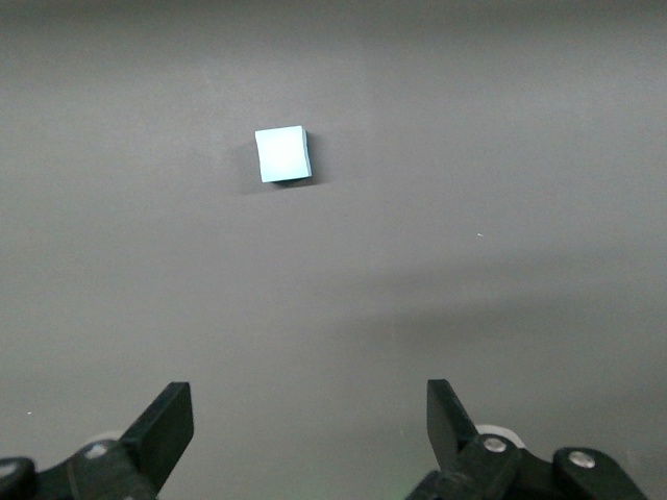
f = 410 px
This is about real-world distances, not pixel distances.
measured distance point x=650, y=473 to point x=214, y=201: 79.5 centimetres.
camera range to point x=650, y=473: 64.0 centimetres.
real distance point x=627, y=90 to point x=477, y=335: 39.3 centimetres.
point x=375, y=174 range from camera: 55.5 centimetres.
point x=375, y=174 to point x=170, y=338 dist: 38.0 centimetres.
